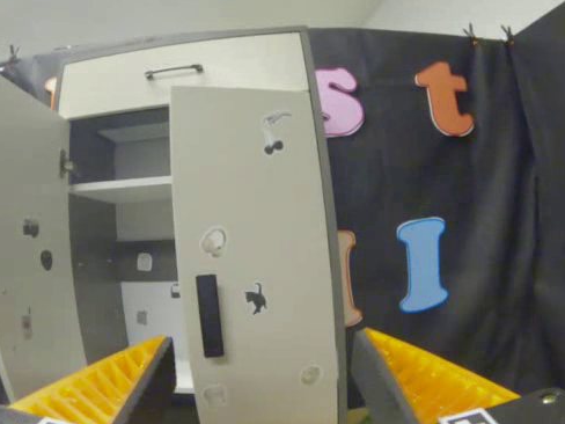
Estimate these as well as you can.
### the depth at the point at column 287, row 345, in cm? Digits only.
60.2

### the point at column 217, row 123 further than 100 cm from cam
no

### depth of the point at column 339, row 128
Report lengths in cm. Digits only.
101.1

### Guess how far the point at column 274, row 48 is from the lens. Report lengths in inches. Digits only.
26.4

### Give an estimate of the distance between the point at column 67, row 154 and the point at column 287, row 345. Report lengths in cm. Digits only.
56.8

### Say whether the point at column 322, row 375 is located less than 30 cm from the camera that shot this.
no

